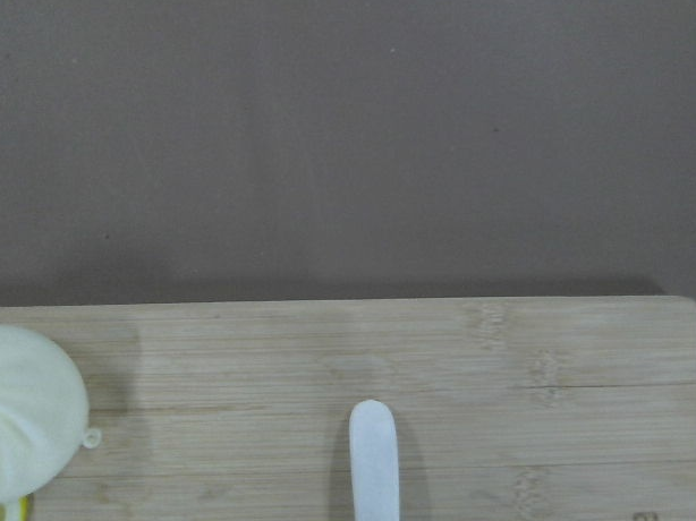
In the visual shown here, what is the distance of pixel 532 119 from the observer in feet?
0.728

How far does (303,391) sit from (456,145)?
11.8cm

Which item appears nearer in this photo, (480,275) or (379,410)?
(379,410)

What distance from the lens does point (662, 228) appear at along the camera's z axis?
0.738ft

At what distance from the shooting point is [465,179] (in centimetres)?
22.1

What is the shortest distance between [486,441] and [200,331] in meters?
0.119

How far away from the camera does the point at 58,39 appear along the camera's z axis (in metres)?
0.211

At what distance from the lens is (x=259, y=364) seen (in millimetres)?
202

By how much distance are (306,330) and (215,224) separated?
2.27 inches

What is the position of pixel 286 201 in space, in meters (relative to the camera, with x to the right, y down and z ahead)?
(-0.025, -0.024, 0.217)

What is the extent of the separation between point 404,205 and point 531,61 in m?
0.081

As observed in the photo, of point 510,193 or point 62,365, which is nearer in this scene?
point 62,365

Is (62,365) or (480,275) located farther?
(480,275)

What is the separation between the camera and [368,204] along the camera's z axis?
0.717 feet

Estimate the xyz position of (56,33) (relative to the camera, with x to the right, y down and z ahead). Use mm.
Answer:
(-118, -92, 211)

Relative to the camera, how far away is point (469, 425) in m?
0.205

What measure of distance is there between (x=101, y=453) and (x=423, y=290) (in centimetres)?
14.0

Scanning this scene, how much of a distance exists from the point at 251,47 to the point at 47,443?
0.165m

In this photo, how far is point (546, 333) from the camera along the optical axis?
0.207m

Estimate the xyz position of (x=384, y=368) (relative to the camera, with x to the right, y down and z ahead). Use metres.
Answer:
(0.014, 0.042, 0.204)

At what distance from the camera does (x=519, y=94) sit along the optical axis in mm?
222
